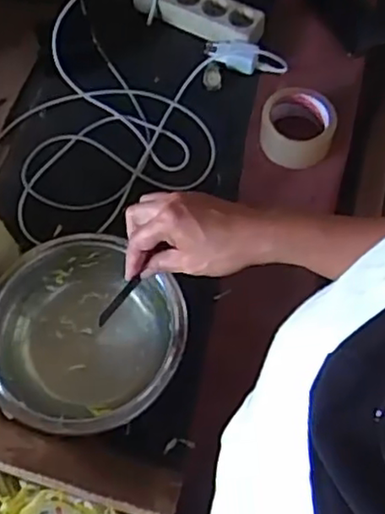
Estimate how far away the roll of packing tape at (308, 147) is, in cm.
88.0
